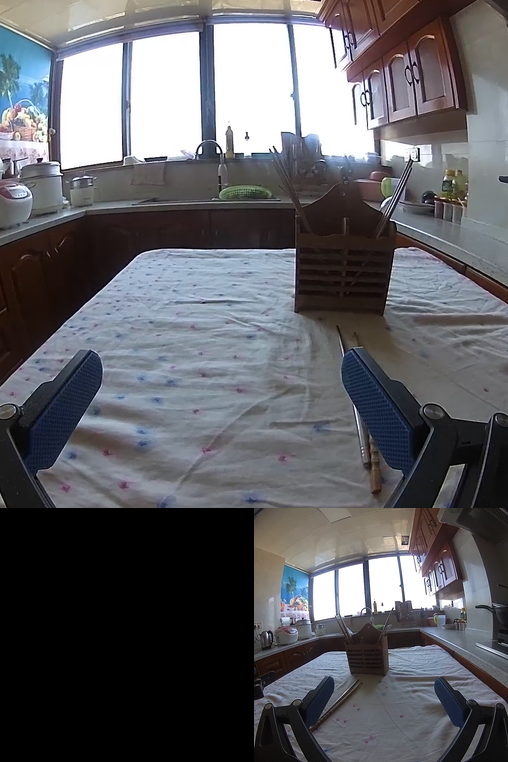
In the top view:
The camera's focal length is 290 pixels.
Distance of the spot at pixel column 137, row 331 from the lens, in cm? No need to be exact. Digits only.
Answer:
35
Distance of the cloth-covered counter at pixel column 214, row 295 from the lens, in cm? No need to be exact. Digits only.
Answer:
47
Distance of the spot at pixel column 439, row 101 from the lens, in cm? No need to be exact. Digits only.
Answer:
91
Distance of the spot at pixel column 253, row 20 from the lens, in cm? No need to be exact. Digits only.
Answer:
178
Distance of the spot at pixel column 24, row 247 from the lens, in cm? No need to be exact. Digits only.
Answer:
92
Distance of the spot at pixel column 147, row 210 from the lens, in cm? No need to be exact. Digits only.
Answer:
144
